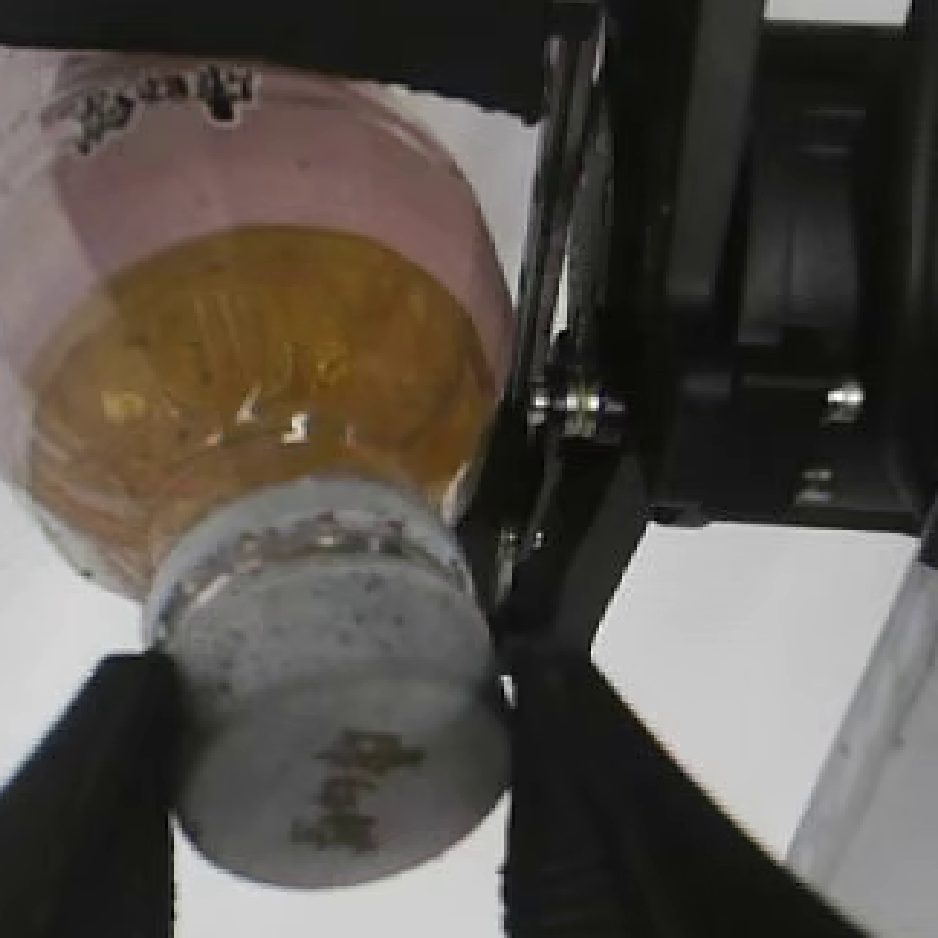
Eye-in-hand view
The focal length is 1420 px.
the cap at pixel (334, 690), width I'd say 2.5 centimeters.
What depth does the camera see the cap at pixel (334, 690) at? Roughly 11.1 centimeters.
